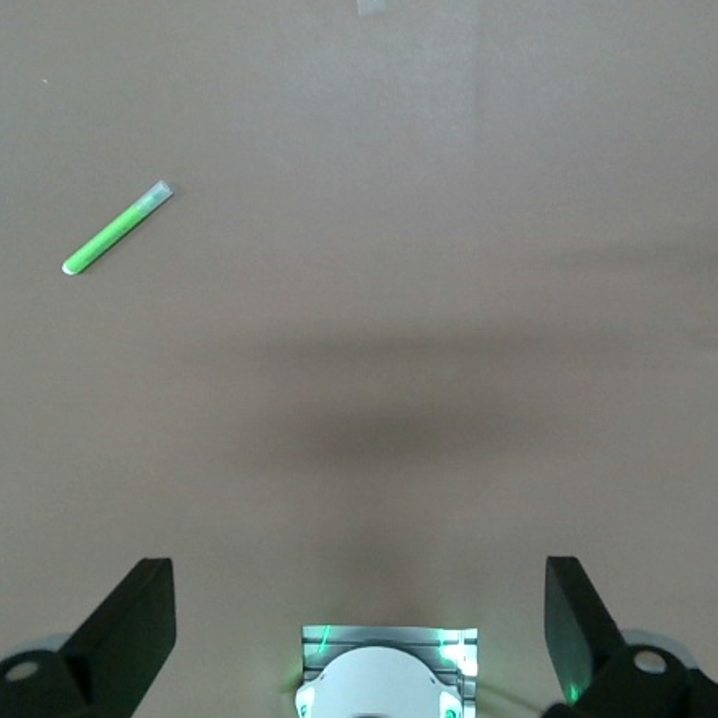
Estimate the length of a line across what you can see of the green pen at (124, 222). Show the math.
Physical size ≈ 13.4 cm
Endpoints: (66, 272), (168, 186)
Apparent size = sqrt((168 - 66)^2 + (272 - 186)^2) = 133 px
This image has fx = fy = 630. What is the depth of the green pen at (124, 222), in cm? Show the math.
Depth = focal length * physical size / apparent size = 630 * 13.4 / 133 = 63.5 cm
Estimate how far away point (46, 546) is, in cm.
69.7
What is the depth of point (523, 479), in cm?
64.7
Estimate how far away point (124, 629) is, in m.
0.123
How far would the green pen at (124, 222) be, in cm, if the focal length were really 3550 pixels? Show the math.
Depth = focal length * physical size / apparent size = 3550 * 13.4 / 133 = 357.7 cm
